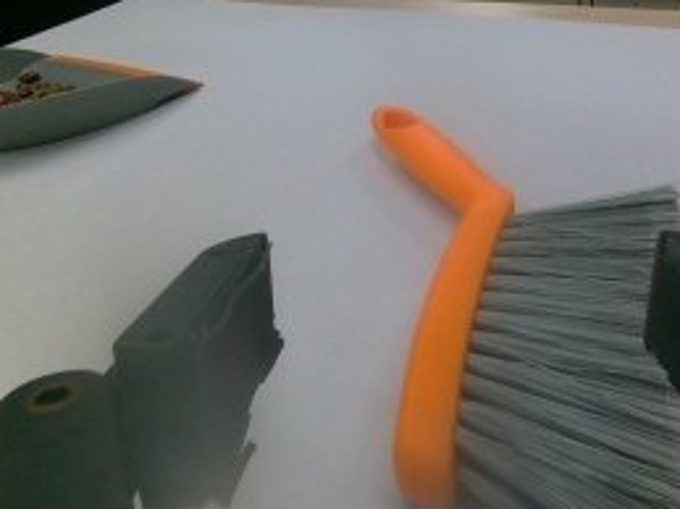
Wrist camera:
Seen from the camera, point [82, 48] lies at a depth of 51.7 cm.
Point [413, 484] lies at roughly 13.2 cm from the camera.
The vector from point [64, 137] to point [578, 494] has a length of 34.6 cm.
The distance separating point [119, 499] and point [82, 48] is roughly 54.3 cm.
